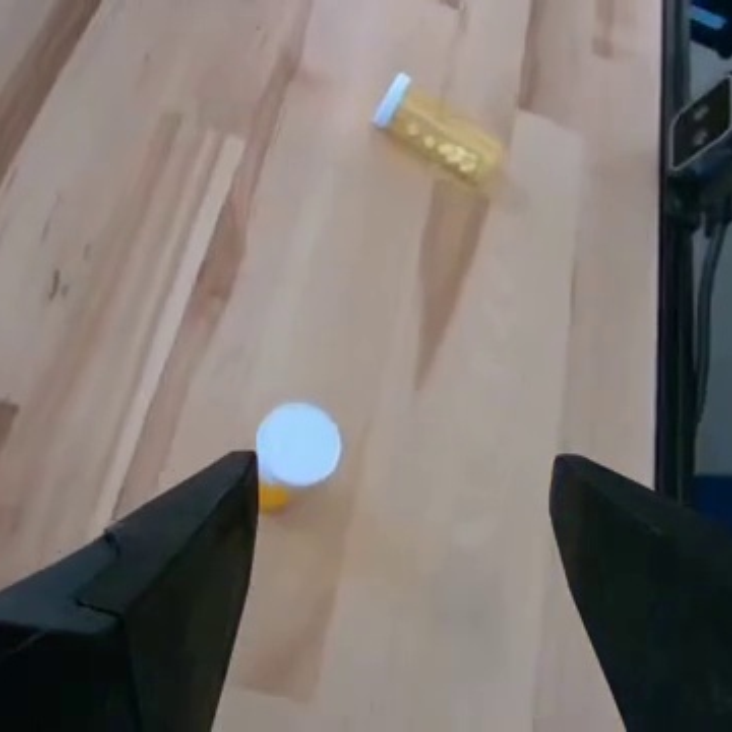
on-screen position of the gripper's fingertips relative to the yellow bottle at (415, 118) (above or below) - Below
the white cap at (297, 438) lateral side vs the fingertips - Left
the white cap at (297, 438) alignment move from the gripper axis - 0.029 m left, 0.033 m down
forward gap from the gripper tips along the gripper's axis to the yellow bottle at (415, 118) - 0.273 m
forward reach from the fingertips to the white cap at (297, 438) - 0.087 m
